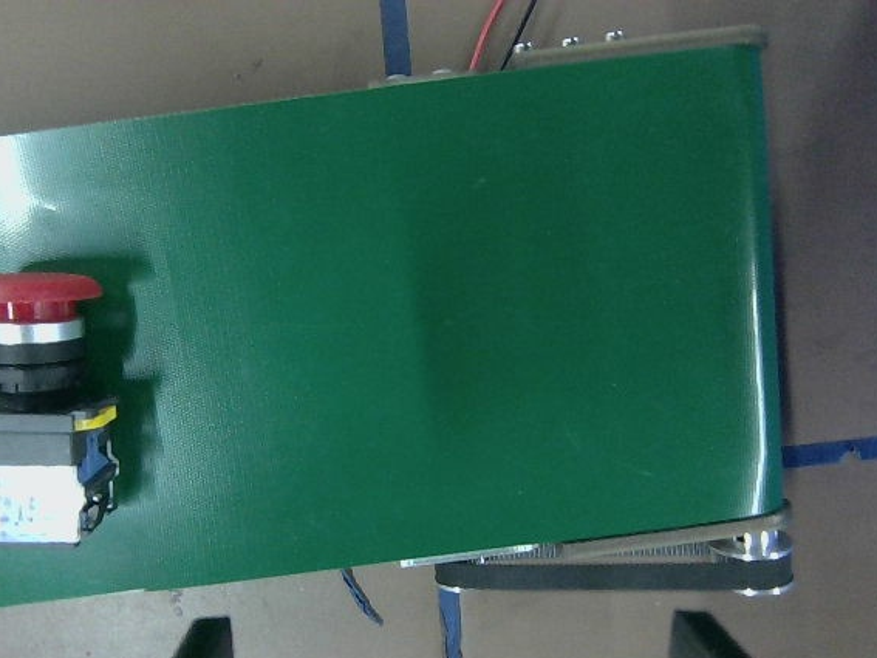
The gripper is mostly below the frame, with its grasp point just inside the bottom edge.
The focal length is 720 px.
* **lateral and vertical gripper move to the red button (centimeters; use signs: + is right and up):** [-12.2, 7.5]
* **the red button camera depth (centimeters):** 20.7
